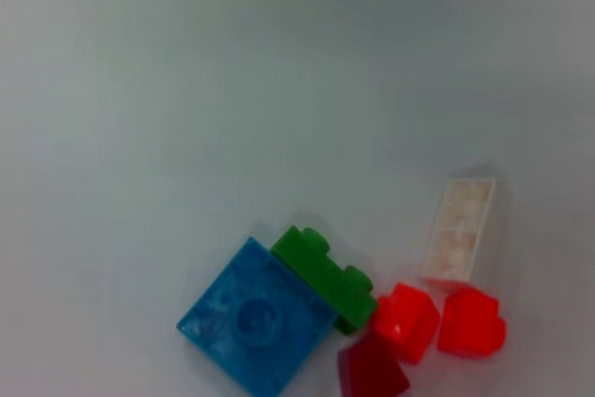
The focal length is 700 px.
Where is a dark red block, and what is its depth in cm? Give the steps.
Pixel: (371, 375)
Opposite edges: (338, 362), (398, 362)
Apparent size = 398 - 338 = 60 px
Physical size ≈ 1.6 cm
Depth = focal length * physical size / apparent size = 700 * 1.6 / 60 = 18.7 cm
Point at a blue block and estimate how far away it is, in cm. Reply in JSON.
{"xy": [258, 331], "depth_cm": 18.9}
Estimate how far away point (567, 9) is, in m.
0.24
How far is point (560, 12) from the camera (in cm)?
24.3
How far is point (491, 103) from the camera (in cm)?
22.9
